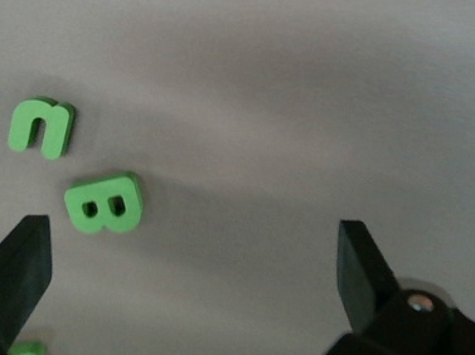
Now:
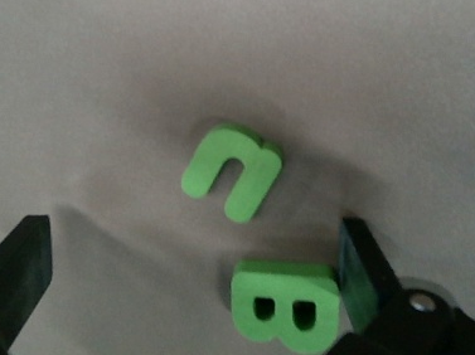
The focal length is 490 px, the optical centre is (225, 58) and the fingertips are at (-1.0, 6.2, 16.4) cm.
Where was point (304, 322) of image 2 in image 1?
[118, 210]
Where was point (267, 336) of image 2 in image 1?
[98, 227]
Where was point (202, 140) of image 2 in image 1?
[13, 111]
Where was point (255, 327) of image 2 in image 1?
[88, 223]
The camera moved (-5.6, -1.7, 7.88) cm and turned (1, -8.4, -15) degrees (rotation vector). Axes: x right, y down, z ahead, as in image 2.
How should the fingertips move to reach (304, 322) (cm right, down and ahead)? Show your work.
Match in image 1: (118, 210)
Lens distortion: small
Without the rotation = (118, 210) rotated by (-1, 8.4, 15) degrees = (155, 192)
Shift in x = 155 - 304 = -149 px
Pixels from centre = 155 - 225 = -70 px
Depth = (focal length · move right - pixels from centre · move ahead) / shift = (490 · (-5.6) - (-70) · 7.88) / (-149) = (-2744 - (-551.6)) / (-149) = -2192.4 / (-149) = 14.7 cm
Right of the camera = (x - centre x) · depth / focal length = (304 - 225) · 14.7 / 490 = 2.4 cm
Down from the camera = (y - centre y) · depth / focal length = (322 - 58) · 14.7 / 490 = 7.9 cm
Offset = (right, down, depth) - fingertips = (2.4, 7.9, 14.7) - (-1.0, 6.2, 16.4) = (3.4, 1.7, -1.7) cm
If I closed now, would that point be between the fingertips? maybe
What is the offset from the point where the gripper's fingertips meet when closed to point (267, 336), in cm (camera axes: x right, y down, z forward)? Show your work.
Match in image 1: (98, 227)
Lens distortion: small
Without the rotation = (98, 227) rotated by (-1, 8.4, 15) degrees = (132, 202)
Shift in x = 132 - 267 = -135 px
Pixels from centre = 132 - 225 = -93 px
Depth = (focal length · move right - pixels from centre · move ahead) / shift = (490 · (-5.6) - (-93) · 7.88) / (-135) = (-2744 - (-732.84)) / (-135) = -2011.16 / (-135) = 14.9 cm
Right of the camera = (x - centre x) · depth / focal length = (267 - 225) · 14.9 / 490 = 1.3 cm
Down from the camera = (y - centre y) · depth / focal length = (336 - 58) · 14.9 / 490 = 8.5 cm
Offset = (right, down, depth) - fingertips = (1.3, 8.5, 14.9) - (-1.0, 6.2, 16.4) = (2.3, 2.3, -1.5) cm
If I closed now, would that point be between the fingertips? no
